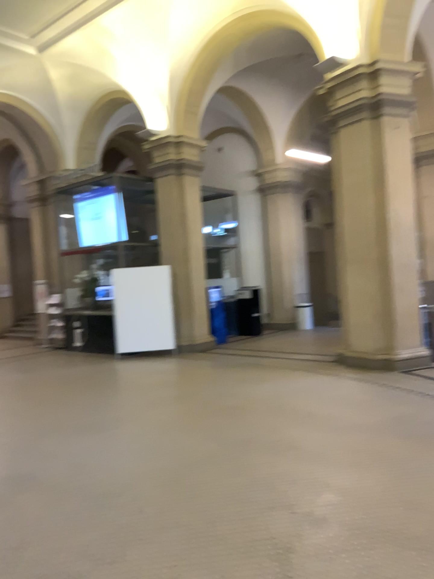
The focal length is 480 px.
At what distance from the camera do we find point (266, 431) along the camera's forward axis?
468 cm

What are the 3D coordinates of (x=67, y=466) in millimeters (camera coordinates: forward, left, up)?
(4227, 1293, -1594)

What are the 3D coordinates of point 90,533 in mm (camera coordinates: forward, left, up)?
(3088, 801, -1597)

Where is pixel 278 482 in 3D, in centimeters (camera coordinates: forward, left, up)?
(365, -47, -150)

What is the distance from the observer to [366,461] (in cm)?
395

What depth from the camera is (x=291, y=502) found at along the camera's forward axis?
3330 mm

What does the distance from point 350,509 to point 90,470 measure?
7.05 ft

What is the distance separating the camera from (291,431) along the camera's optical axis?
15.3ft

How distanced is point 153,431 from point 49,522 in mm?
1689

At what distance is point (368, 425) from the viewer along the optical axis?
15.7 feet

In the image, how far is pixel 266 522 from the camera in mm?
3080

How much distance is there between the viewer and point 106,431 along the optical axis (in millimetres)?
4980

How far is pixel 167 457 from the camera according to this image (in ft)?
14.0

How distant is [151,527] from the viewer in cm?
312
